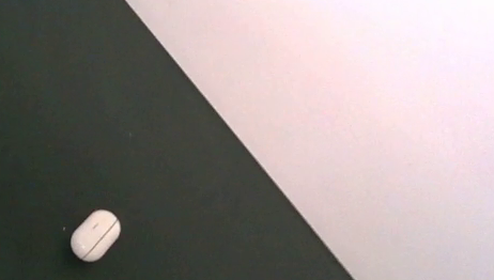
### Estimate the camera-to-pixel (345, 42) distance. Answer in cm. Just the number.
67.7

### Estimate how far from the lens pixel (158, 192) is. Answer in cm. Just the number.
61.2

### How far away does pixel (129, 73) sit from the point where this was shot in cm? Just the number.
70.6

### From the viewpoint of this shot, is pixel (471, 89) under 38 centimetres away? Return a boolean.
false

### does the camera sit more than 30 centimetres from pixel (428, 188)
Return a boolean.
true

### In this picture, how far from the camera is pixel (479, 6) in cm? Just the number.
59.1

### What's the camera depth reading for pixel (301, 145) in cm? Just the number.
76.8

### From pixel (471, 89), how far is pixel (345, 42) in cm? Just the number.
17.0

